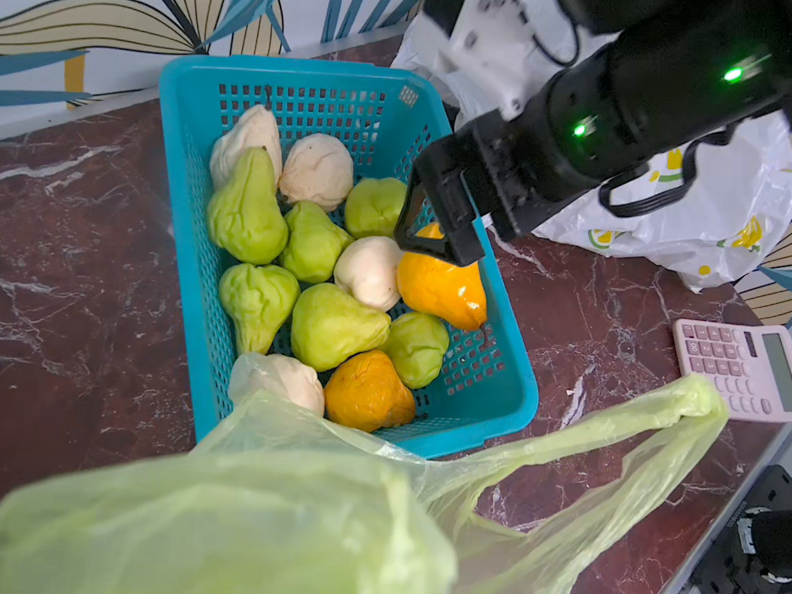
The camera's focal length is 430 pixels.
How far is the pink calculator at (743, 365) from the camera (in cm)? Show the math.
Physical span ≈ 12.3 cm
Edges: (740, 419), (746, 326)
Apparent span = √((746 - 740)² + (419 - 326)²) = 93 px
Distance from the camera = focal length · physical span / apparent span = 430 · 12.3 / 93 = 56.9 cm
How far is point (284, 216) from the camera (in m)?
0.423
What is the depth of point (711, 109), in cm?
18.2
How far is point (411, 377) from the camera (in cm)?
38.9
